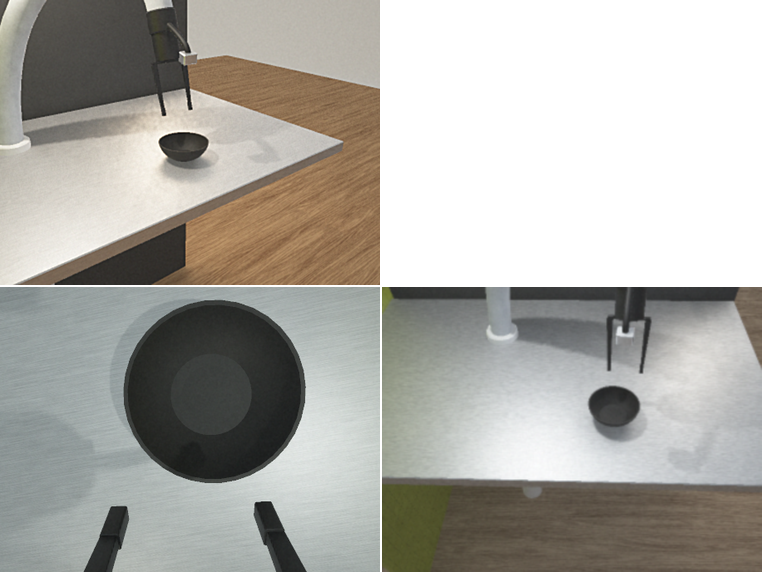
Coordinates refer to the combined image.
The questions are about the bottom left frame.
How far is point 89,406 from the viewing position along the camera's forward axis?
22.9cm

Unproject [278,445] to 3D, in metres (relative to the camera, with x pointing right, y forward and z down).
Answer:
(0.061, 0.189, 0.011)

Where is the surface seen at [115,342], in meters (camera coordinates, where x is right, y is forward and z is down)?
(-0.060, 0.221, -0.070)

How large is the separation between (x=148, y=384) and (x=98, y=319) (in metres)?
0.070

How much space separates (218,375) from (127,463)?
10.7 centimetres

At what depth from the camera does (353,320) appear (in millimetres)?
211

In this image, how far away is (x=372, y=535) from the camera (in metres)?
0.235

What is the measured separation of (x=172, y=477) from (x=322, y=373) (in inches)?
5.87

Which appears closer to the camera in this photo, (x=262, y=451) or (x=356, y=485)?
(x=262, y=451)

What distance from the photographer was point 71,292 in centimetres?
21.6

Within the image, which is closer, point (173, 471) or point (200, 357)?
point (173, 471)

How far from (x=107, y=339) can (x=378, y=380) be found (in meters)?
0.218

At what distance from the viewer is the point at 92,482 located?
238 millimetres

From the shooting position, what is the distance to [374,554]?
23.7cm

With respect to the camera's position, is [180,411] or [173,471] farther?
[180,411]

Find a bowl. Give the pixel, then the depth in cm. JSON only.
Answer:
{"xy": [215, 391], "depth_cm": 21.9}

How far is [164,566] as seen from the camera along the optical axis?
0.808 feet

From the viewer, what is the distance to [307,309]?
211 millimetres
